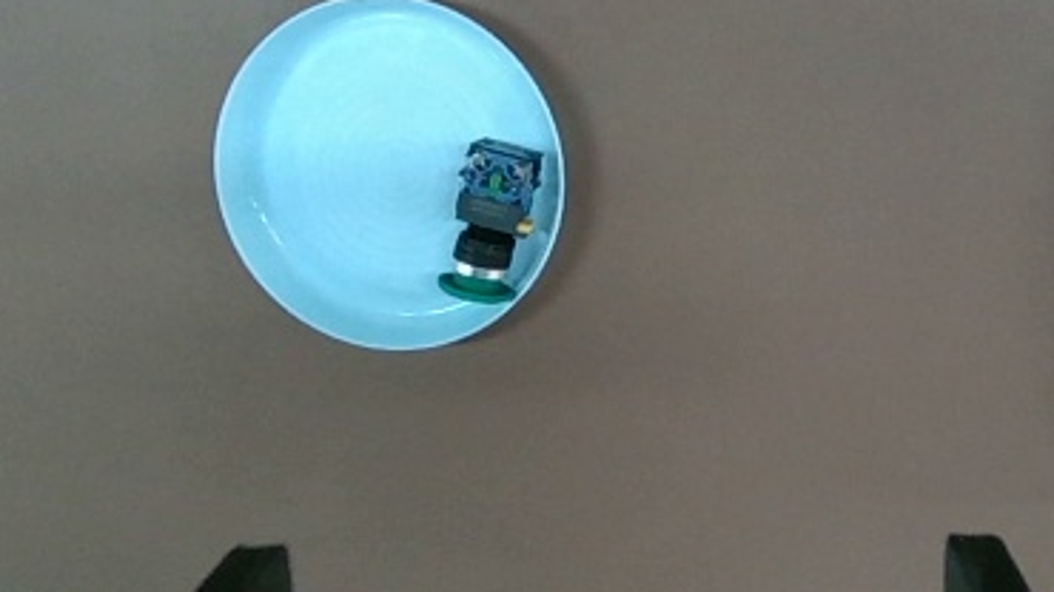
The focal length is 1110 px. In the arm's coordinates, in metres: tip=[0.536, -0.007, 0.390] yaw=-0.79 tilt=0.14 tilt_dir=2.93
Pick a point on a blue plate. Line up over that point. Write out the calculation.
Blue plate: pixel (354, 115)
Where the gripper would land: (765, 138)
Error right in the picture ≈ -0.214 m
Error up in the picture ≈ 0.013 m
Picture right, in the arm's axes = (cos(yaw), sin(yaw)) = (cos(-0.79), sin(-0.79)) = (0.704, -0.710)
Picture up, in the arm's axes = (-sin(yaw), cos(yaw)) = (0.710, 0.704)
Move = error right · picture right + error up · picture up = -0.214 · (0.704, -0.710) + 0.013 · (0.710, 0.704) = (-0.141, 0.161) m
Goal = tip + move = (0.536, -0.007) + (-0.141, 0.161) = (0.395, 0.154) m
Length of the move = √((-0.141)² + 0.161²) = 0.214 m
Lined up before the move (within 0.02 m)? 0.214 ≥ 0.02, so no
